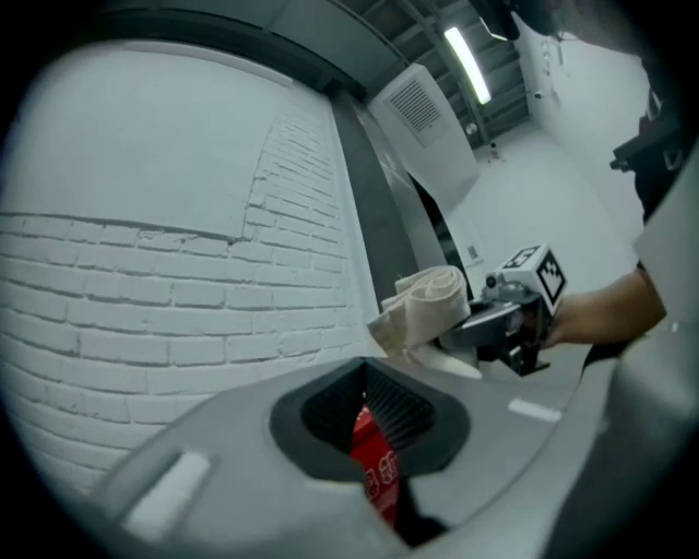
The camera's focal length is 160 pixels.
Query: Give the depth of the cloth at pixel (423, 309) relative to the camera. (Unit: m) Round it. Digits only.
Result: 0.14
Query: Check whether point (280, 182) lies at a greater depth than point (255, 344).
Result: Yes.
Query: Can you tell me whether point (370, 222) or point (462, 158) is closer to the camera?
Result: point (370, 222)
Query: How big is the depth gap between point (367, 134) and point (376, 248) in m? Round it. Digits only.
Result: 0.12
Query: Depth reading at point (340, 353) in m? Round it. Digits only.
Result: 0.49
